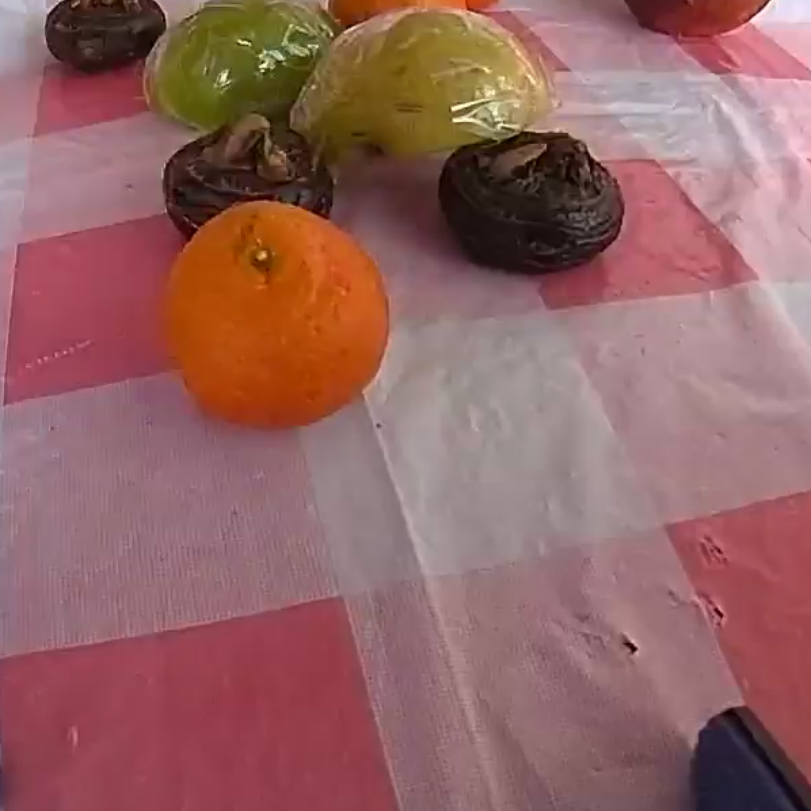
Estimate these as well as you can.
the orange at (271, 301) camera distance - 5 inches.
